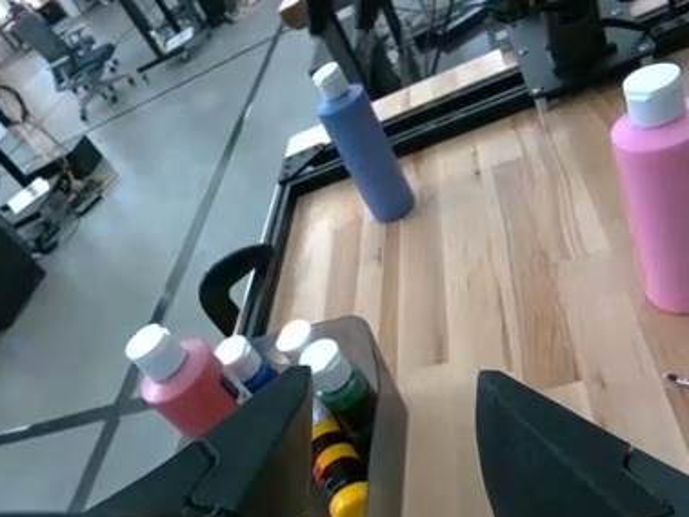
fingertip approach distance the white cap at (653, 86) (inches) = 9
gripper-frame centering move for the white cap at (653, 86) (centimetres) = right by 15 and up by 6
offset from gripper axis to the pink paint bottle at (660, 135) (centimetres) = right by 16 and up by 3
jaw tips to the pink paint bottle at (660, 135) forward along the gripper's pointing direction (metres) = 0.23
